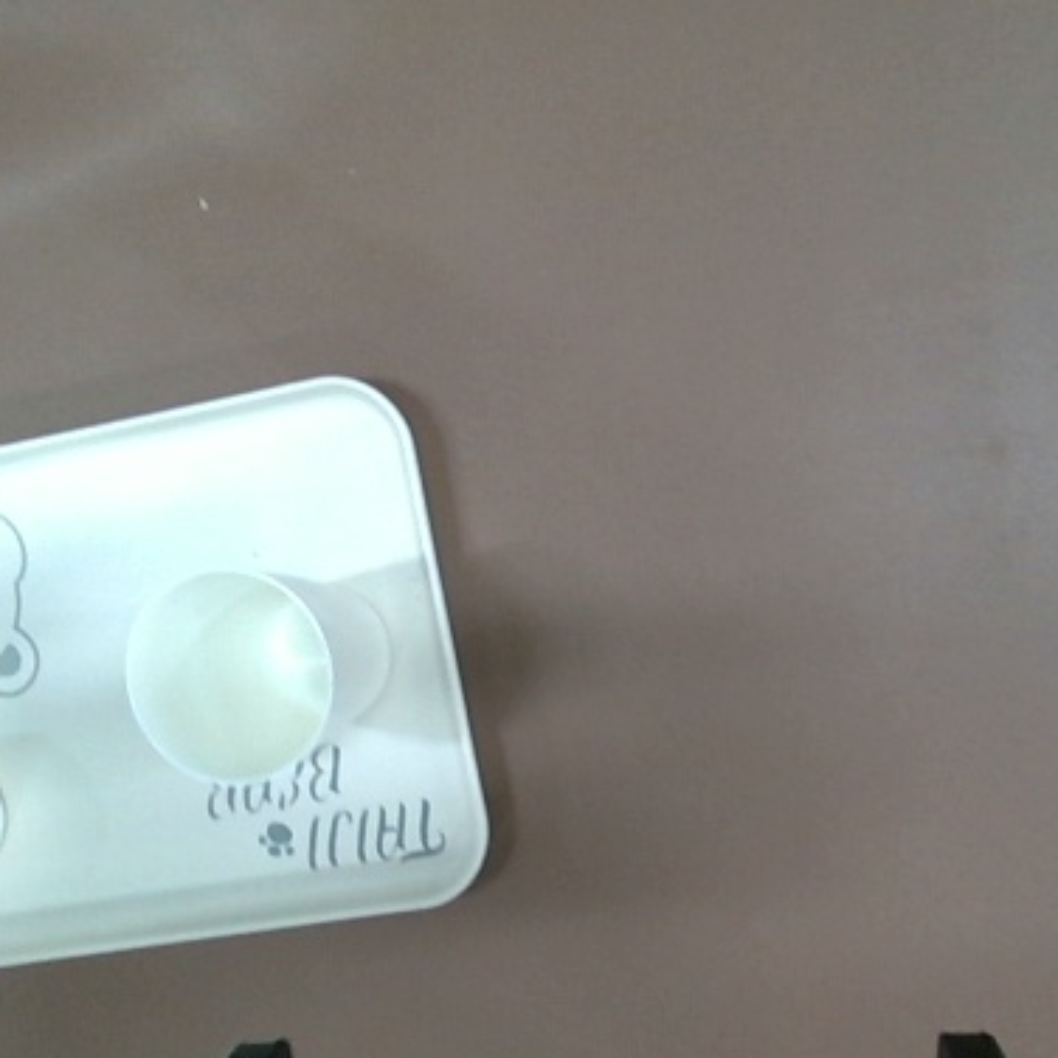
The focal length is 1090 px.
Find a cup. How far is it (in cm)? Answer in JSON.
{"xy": [234, 676], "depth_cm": 45.4}
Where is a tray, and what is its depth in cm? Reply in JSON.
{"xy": [150, 485], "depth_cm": 45.7}
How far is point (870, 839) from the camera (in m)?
0.44
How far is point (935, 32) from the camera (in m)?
0.40
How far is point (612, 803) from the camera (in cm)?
45.2
